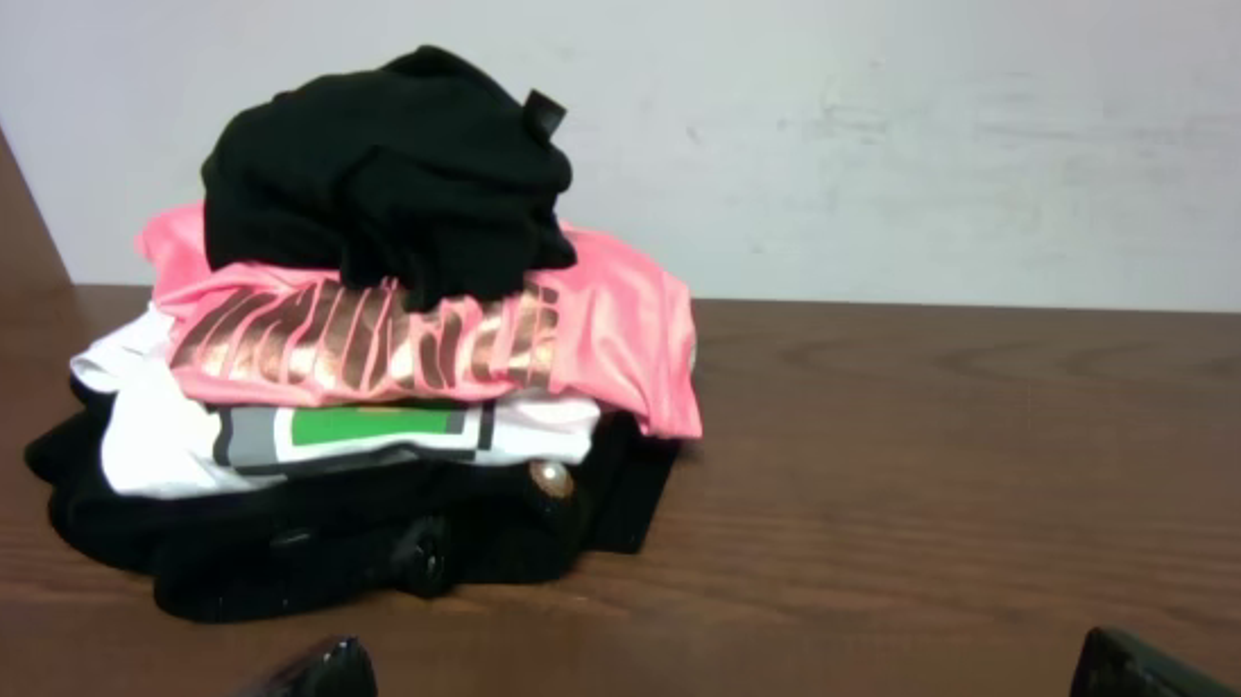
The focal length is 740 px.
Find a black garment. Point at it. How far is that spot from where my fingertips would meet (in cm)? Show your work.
Where the fingertips would meet: pixel (703, 668), depth ≈ 9.5 cm
Black garment: pixel (383, 177), depth ≈ 29.2 cm
Ahead = object depth - fingertip depth = 29.2 - 9.5 = 19.7 cm
Right of the fingertips ≈ -13.0 cm
Down from the fingertips ≈ -12.6 cm
Straight-line distance = √(ahead² + right² + down²) = √(19.7² + (-13.0)² + (-12.6)²) = 26.8 cm
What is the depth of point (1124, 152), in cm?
55.5
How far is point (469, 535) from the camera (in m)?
0.323
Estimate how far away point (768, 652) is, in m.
0.306
